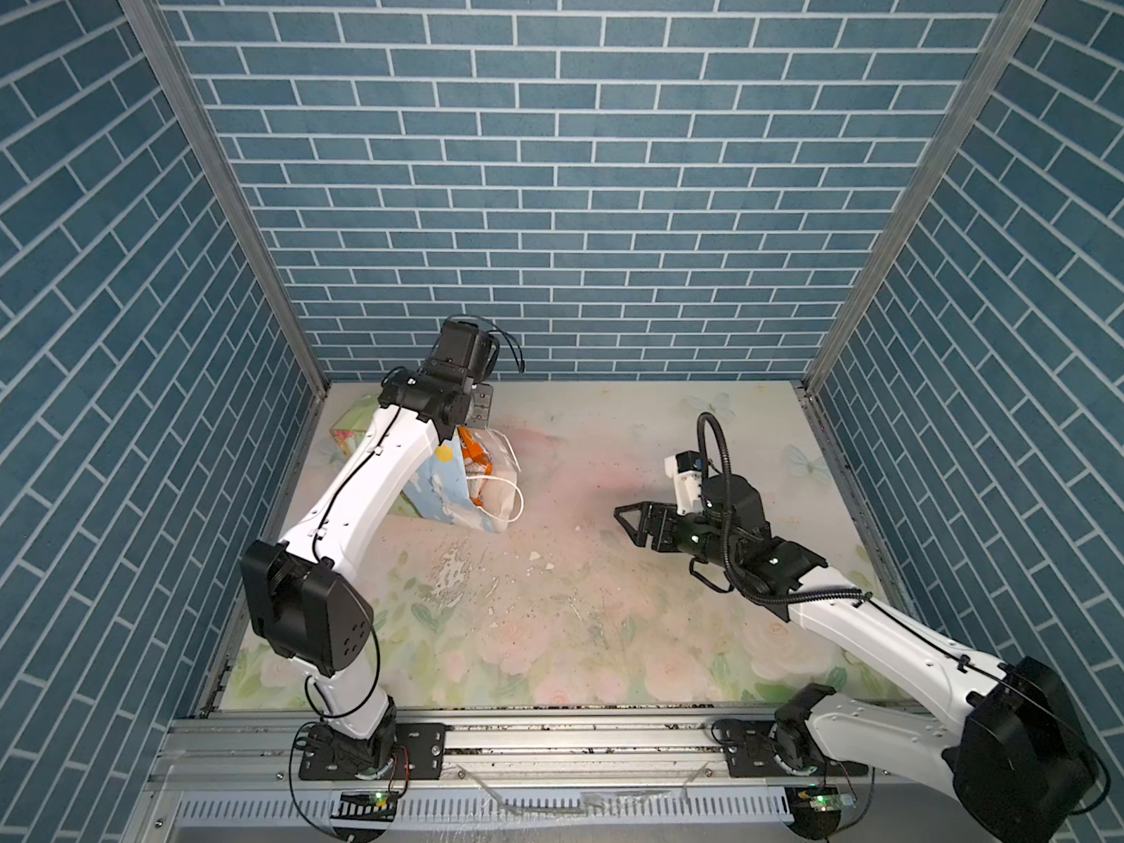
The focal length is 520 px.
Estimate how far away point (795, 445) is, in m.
1.136
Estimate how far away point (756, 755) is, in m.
0.745
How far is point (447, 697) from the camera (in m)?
0.804
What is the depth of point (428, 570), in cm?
94.0
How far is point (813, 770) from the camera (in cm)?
72.4
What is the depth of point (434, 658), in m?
0.842
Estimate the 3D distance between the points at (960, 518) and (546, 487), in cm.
70.3
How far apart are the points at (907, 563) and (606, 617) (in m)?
0.578
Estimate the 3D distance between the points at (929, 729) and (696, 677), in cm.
35.5
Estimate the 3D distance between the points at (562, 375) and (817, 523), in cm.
64.5
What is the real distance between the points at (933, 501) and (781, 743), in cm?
50.8
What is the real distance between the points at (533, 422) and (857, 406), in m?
0.704
